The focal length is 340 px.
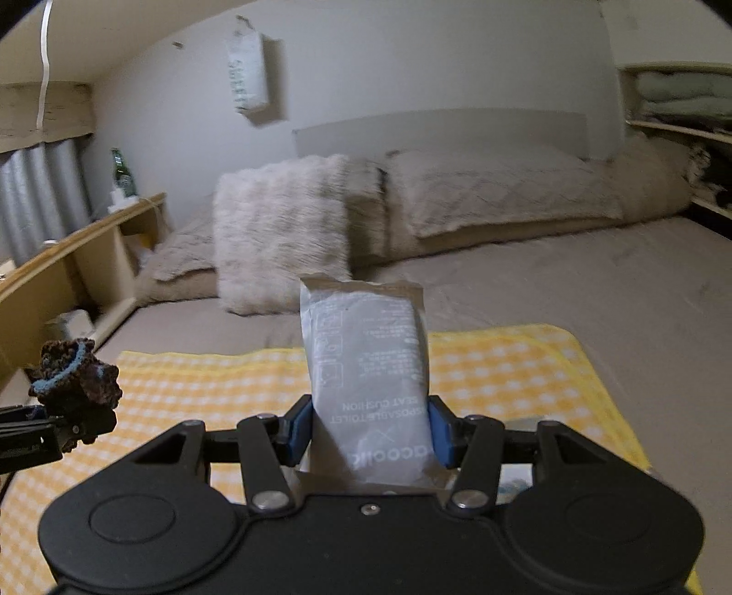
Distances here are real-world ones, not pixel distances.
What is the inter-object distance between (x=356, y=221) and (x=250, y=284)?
0.312 meters

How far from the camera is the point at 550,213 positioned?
83.7cm

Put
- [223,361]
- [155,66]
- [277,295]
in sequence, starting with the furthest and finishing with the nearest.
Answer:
[155,66], [277,295], [223,361]

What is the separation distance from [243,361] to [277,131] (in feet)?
2.771

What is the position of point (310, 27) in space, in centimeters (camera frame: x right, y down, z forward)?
(-21.8, -99.1, 83.5)

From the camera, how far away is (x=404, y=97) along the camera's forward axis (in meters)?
0.995

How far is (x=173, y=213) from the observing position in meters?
1.137

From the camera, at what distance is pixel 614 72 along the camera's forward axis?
0.888 m

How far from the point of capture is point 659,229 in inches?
31.21

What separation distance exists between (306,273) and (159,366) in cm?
38.5

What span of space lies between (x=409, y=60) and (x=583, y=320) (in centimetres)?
100.2

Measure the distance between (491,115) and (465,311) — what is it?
0.860 metres

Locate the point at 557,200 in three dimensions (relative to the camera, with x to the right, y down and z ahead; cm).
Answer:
(52.3, -33.5, 83.3)

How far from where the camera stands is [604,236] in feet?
2.696

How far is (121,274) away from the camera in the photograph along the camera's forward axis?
34.43 inches

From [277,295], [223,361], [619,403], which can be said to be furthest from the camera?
[277,295]

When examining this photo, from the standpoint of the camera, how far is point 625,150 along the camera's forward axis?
3.146 ft

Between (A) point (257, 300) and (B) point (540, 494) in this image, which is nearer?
(B) point (540, 494)

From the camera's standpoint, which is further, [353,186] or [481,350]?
[353,186]

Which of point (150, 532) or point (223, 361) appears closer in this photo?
point (150, 532)

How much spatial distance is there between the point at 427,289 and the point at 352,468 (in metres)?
0.654

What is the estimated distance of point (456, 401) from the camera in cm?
45.1

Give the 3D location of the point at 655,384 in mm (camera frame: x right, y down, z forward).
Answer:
(415, 99, 369)
